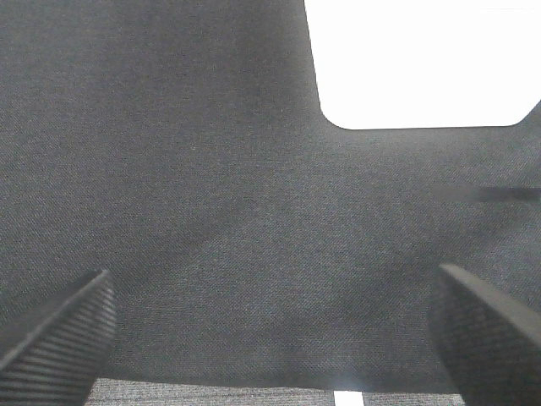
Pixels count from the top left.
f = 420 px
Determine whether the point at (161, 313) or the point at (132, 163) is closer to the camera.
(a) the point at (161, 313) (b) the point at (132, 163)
(a)
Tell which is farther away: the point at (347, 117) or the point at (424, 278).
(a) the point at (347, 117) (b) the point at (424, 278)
(a)
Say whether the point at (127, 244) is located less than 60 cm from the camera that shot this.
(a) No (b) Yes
(b)
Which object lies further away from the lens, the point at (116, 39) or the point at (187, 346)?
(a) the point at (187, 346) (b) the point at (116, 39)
(b)
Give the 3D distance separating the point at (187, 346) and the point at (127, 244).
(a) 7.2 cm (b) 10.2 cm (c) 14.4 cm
(b)
